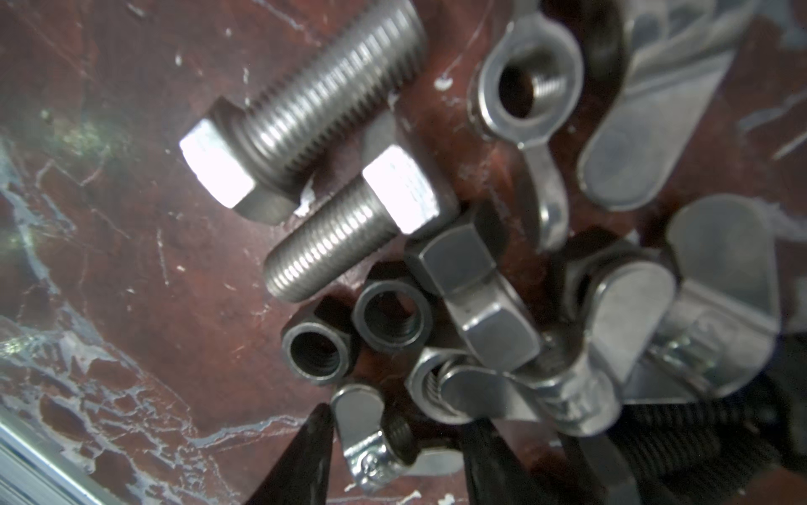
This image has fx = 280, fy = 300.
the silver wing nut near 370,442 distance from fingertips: 14 millimetres
